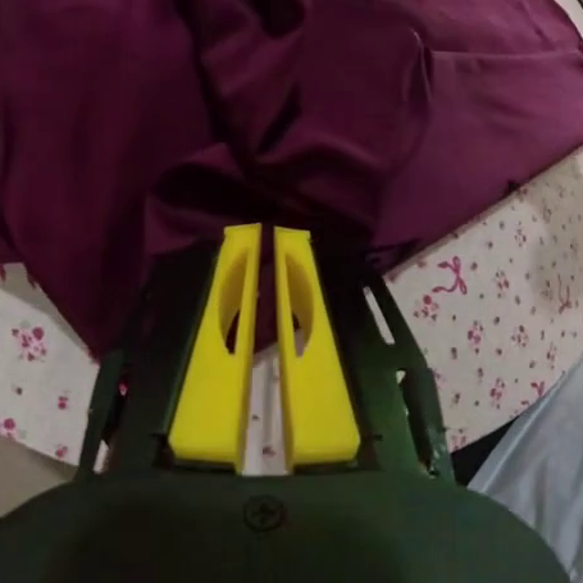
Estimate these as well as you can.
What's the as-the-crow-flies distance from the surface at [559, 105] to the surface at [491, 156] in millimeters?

203 millimeters

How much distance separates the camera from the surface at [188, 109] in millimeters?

185 millimeters

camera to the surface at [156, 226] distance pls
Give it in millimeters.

172 millimeters

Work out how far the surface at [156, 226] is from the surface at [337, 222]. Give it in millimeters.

97 millimeters

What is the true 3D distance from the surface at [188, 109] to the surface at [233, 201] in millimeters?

64 millimeters

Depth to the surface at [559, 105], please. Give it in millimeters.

329 millimeters

